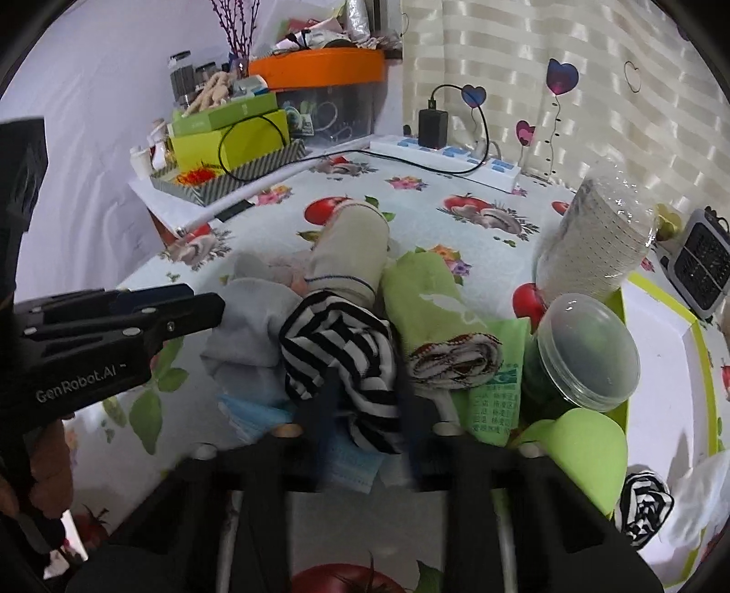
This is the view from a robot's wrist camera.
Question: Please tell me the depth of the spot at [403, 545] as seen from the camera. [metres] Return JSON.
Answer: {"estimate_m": 0.10}

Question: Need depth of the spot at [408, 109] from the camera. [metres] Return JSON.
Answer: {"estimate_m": 0.49}

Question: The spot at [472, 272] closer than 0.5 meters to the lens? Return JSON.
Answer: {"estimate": true}

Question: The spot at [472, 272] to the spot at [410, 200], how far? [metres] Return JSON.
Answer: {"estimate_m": 0.14}

